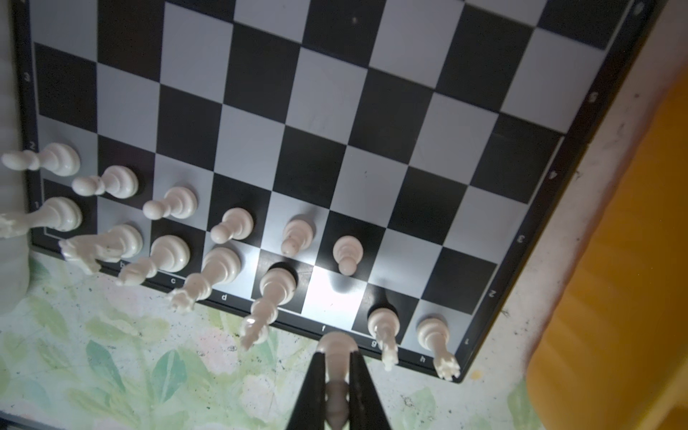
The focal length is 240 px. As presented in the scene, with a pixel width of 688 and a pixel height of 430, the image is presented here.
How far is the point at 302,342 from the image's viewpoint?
0.172 meters

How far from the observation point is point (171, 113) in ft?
0.395

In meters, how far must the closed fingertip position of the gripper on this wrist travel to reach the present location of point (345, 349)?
0.007

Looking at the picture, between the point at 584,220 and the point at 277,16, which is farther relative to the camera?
the point at 584,220

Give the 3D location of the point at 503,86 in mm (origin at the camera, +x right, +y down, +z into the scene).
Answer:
(74, -59, 108)

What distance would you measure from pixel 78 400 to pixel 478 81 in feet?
1.182

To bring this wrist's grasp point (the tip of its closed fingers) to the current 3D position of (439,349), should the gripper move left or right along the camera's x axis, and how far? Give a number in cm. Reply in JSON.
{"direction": "right", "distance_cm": 5.4}

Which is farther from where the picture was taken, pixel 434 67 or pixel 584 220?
pixel 584 220

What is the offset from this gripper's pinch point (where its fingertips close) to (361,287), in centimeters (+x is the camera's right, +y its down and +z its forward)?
(1.5, -1.8, 4.4)

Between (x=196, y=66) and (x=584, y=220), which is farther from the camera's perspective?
(x=584, y=220)

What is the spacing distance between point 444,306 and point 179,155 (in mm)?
164

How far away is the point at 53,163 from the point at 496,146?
22.0cm

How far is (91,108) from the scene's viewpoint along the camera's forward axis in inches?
4.83

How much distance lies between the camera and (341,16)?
10.5 cm

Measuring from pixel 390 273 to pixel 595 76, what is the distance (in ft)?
0.404

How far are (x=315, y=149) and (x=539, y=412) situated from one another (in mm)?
195

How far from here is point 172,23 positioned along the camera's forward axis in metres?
0.110

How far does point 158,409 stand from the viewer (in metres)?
0.200

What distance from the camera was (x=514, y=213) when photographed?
0.123m

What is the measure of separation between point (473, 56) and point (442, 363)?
0.436 feet

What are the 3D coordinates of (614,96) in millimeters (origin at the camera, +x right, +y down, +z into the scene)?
(123, -54, 107)

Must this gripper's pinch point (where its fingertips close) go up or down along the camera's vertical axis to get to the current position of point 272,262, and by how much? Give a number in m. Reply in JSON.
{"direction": "up", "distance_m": 0.032}

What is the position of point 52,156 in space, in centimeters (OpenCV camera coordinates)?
(-14.3, -3.4, 12.2)

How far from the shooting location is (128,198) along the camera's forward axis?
0.134 m

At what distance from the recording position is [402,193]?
12.3 centimetres
